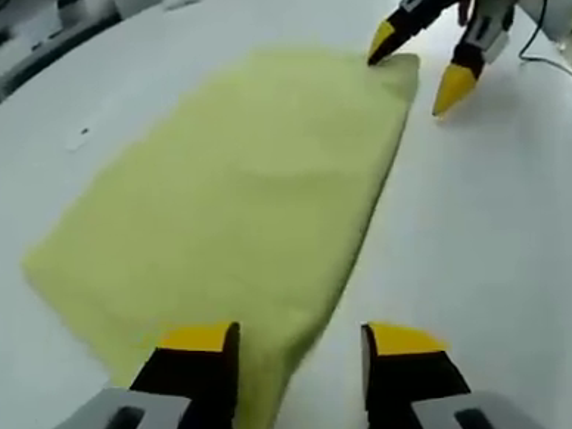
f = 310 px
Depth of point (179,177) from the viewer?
22.2 centimetres.
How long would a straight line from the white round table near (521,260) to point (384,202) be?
9.7 centimetres.
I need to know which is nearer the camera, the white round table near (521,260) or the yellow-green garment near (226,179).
The white round table.
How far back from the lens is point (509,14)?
17.6 centimetres.
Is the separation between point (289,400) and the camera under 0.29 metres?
Yes.
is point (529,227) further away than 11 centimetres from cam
Yes.
